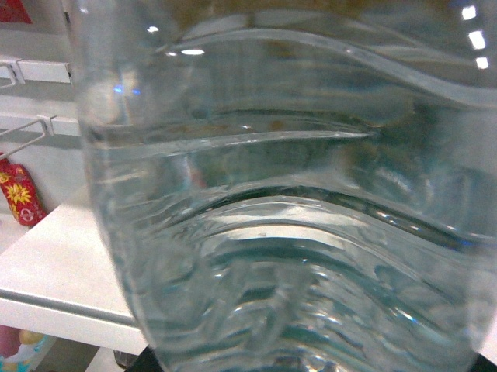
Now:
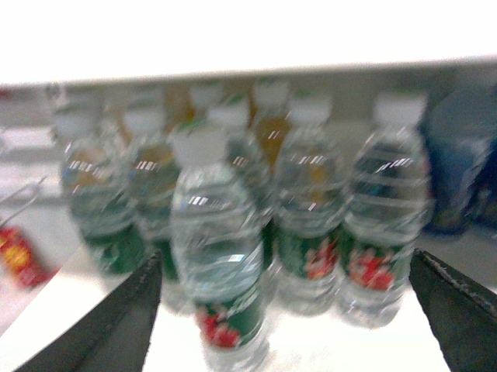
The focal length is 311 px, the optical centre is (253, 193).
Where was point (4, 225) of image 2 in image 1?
[6, 160]
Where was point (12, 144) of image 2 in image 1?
[26, 76]
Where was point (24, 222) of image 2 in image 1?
[30, 160]
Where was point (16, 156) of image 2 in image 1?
[29, 90]
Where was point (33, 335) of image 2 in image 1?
[34, 256]
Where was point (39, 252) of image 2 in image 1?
[41, 193]
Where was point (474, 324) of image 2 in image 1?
on the gripper
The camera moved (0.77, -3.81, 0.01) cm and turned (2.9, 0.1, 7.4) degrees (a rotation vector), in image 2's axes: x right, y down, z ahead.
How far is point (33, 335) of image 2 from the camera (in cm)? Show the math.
In image 1: (34, 256)
Lens distortion: small
With the camera's turn undone = (34, 256) rotated by (-2.9, -0.1, -7.4) degrees = (41, 301)
Parallax in y = 301 - 335 = -34 px
Pixels from centre = 301 - 193 = 108 px
Depth = (focal length * move down - pixels from centre * move ahead) / parallax = (311 * (-3.81) - 108 * 0.01) / (-34) = (-1184.91 - 1.08) / (-34) = -1185.99 / (-34) = 34.9 cm
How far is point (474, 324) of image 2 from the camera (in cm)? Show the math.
In image 1: it moves with the camera, so can't triangulate
Depth: about 7.3 cm
